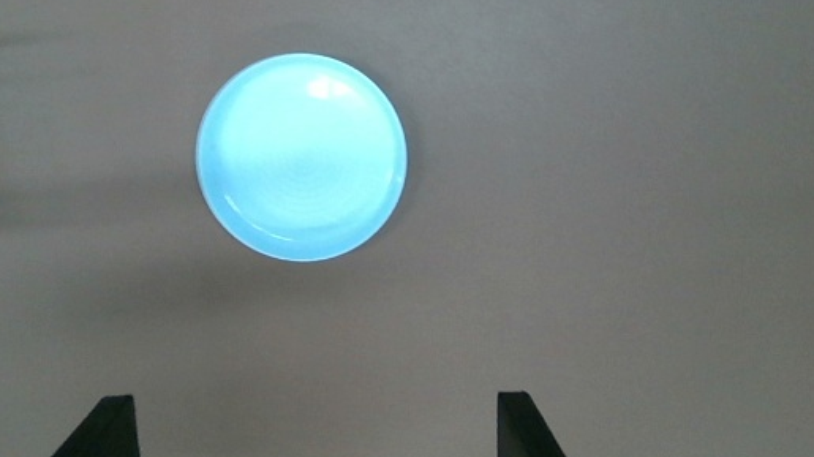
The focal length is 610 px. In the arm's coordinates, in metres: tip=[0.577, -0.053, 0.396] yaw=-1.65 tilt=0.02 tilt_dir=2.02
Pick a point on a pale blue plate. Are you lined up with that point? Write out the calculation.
Pale blue plate: at (302, 144)
Where the gripper would land: (349, 189)
Offset right in the image ≈ -0.042 m
Offset up in the image ≈ 0.042 m
Image right, in the arm's axes = (cos(yaw), sin(yaw)) = (cos(-1.65), sin(-1.65)) = (-0.079, -0.997)
Image up, in the arm's axes = (-sin(yaw), cos(yaw)) = (0.997, -0.079)
Move = offset right × image right + offset up × image up = -0.042 × (-0.079, -0.997) + 0.042 × (0.997, -0.079) = (0.045, 0.039) m
Target = tip + move = (0.577, -0.053) + (0.045, 0.039) = (0.622, -0.014) m
Distance to move = √(0.045² + 0.039²) = 0.060 m
Lined up (within 0.02 m)? 0.060 ≥ 0.02, so no
